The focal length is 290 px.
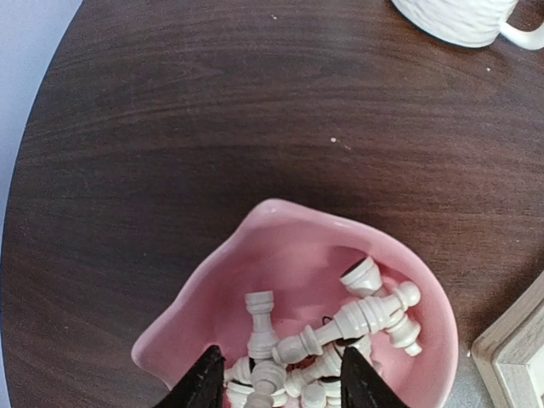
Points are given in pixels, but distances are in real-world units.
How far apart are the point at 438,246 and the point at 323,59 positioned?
136 millimetres

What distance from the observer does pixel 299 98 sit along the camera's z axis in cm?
16.5

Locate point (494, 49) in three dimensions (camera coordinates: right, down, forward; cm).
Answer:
(17.6, -13.3, 16.3)

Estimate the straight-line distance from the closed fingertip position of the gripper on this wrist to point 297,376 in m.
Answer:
0.033

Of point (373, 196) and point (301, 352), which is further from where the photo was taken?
point (373, 196)

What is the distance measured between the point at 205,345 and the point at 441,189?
0.153 meters

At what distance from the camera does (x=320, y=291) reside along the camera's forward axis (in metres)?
0.135

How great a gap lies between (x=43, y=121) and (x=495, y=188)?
1.163ft

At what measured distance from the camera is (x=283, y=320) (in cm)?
13.4

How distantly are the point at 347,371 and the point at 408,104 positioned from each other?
15.5 cm

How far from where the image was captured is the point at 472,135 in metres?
0.152

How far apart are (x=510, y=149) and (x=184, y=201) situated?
0.216 meters

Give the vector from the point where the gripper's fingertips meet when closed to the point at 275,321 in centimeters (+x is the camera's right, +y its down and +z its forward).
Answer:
(-0.3, 0.1, 4.0)

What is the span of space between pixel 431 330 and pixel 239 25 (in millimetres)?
227

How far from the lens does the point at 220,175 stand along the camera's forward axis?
0.528 ft

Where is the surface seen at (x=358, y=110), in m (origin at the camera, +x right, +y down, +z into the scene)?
(0.047, -0.061, 0.161)

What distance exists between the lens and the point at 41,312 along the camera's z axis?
0.157m

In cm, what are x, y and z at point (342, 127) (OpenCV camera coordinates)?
(3.7, -5.0, 16.0)

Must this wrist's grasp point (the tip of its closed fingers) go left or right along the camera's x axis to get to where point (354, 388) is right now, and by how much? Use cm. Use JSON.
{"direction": "right", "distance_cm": 2.1}

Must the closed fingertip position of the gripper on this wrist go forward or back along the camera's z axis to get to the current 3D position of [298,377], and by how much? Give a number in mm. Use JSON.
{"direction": "forward", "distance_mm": 23}

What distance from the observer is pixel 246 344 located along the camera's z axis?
12.6 centimetres

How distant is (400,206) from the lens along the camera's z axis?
0.490 feet

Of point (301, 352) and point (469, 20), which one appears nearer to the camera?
point (301, 352)

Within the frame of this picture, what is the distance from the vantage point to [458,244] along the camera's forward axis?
0.143 m
